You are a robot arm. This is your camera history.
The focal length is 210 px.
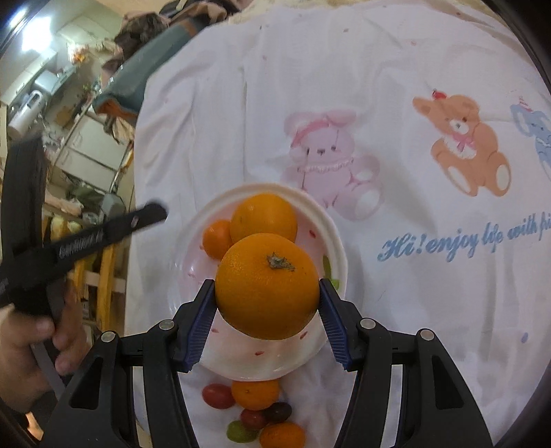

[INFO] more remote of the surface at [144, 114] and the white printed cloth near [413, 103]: surface at [144, 114]
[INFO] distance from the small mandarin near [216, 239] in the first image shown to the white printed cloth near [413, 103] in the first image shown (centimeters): 26
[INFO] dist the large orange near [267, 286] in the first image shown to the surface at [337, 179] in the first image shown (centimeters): 14
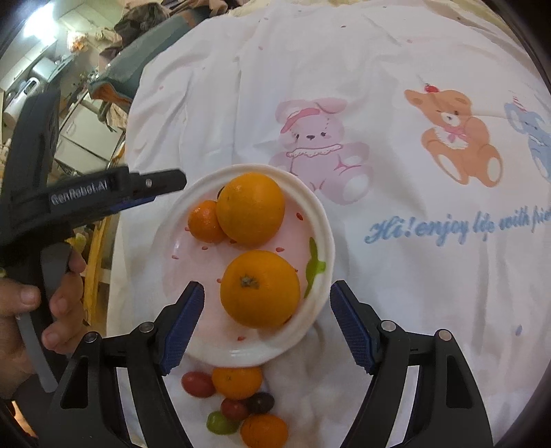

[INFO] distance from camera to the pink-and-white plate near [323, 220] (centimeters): 16
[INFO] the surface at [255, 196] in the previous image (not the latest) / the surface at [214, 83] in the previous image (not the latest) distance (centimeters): 34
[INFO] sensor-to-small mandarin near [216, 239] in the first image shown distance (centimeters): 21
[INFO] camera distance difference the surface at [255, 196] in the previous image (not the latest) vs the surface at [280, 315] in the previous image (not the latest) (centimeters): 9
